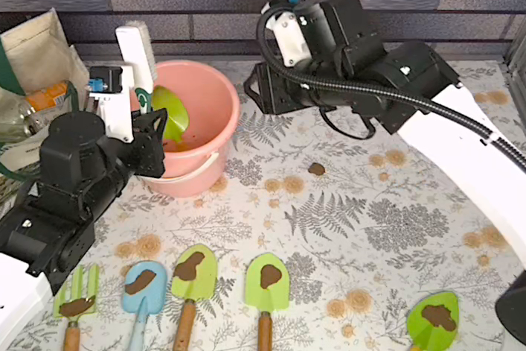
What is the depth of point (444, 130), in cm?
48.5
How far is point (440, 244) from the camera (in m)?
0.950
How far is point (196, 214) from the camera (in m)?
0.987
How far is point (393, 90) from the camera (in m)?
0.496
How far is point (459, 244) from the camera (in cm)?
95.0
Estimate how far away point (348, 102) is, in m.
0.548
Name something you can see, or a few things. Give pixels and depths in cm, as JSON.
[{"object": "blue trowel with soil", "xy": [144, 286], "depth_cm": 89.4}, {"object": "green trowel brown handle", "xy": [194, 275], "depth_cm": 91.1}, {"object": "green shovel brown handle", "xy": [267, 279], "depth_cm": 90.9}]
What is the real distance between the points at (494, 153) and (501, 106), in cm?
76.0
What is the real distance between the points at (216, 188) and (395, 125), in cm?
54.3
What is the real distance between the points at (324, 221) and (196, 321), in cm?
28.5
